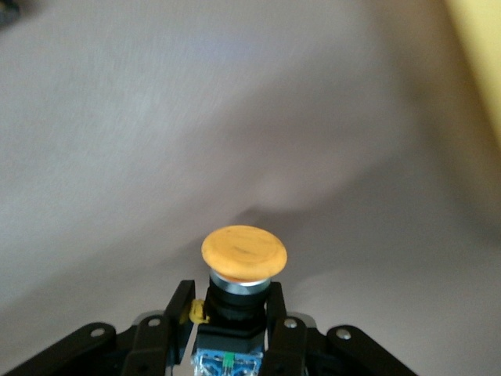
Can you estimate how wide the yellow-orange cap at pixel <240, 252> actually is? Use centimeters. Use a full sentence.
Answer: The span of the yellow-orange cap at pixel <240, 252> from edge to edge is 3.8 cm.
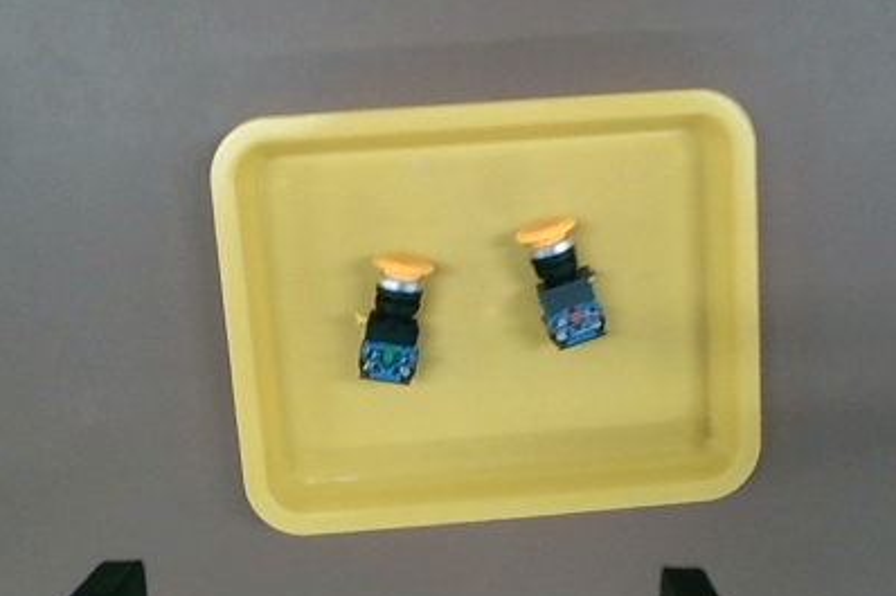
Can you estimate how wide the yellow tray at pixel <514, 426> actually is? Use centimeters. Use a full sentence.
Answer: The span of the yellow tray at pixel <514, 426> from edge to edge is 33.1 cm.
